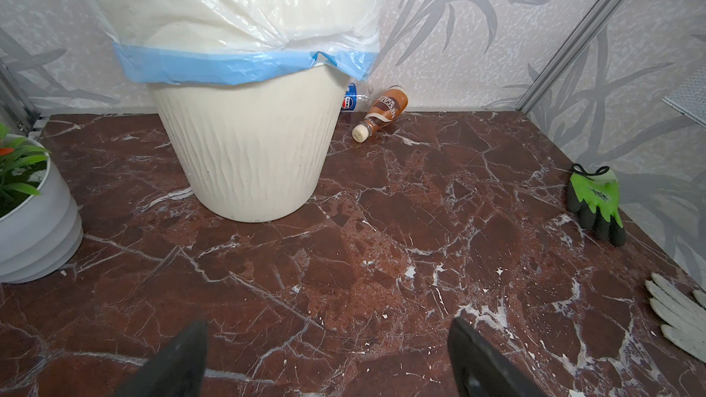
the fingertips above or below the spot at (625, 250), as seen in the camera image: Below.
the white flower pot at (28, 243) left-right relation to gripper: Left.
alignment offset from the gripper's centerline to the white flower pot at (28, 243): 11.7 inches to the left, 3.2 inches down.
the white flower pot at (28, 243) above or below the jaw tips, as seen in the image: Above.
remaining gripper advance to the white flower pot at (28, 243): 6.1 inches.
